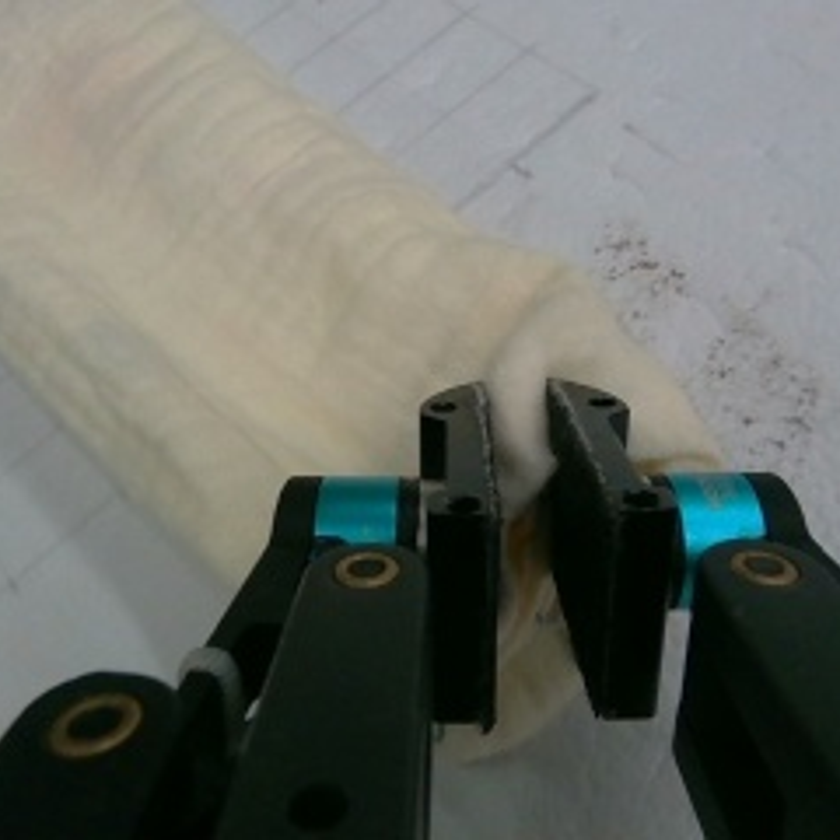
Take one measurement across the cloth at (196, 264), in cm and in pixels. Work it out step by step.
True span ≈ 7.1 cm
Endpoints: (48, 400), (341, 134)
Apparent span = √((341 - 48)² + (400 - 134)²) = 396 px
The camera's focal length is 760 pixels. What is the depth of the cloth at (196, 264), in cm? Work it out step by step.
Distance from the camera = focal length · true span / apparent span = 760 · 7.1 / 396 = 13.6 cm
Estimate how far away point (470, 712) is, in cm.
7.6
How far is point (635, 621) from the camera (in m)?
0.073
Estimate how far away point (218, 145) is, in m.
0.141
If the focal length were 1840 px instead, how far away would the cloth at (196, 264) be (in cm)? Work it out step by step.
Distance from the camera = focal length · true span / apparent span = 1840 · 7.1 / 396 = 33.0 cm
